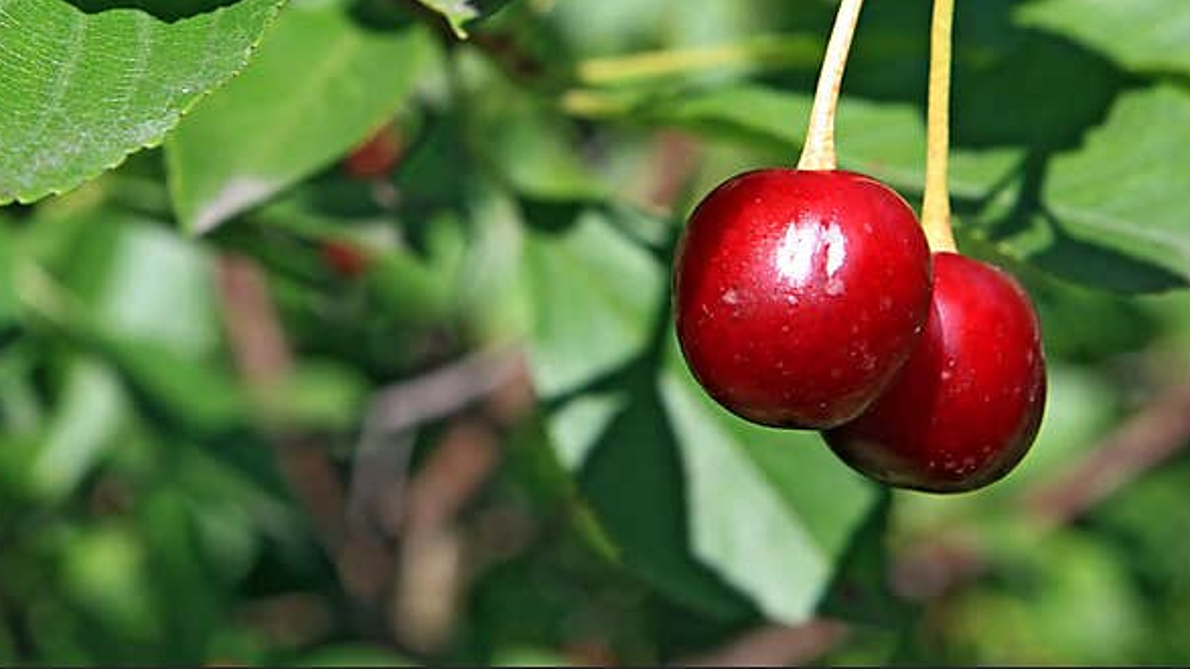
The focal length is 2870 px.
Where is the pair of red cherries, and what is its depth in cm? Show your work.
Pixel: (858, 329)
Endpoints: (692, 224), (1032, 438)
Size in pixels = sqrt((1032 - 692)^2 + (438 - 224)^2) = 402 px
True size: about 2.7 cm
Distance = focal length * true size / size in pixels = 2870 * 2.7 / 402 = 19.3 cm
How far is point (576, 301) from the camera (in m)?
0.273
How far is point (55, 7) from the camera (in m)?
0.199
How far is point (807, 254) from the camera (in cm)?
19.1
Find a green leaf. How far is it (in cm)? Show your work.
Pixel: (710, 493)
Endpoints: (556, 408), (836, 570)
Size in pixels = sqrt((836 - 556)^2 + (570 - 408)^2) = 323 px
True size: about 3.0 cm
Distance = focal length * true size / size in pixels = 2870 * 3.0 / 323 = 26.7 cm
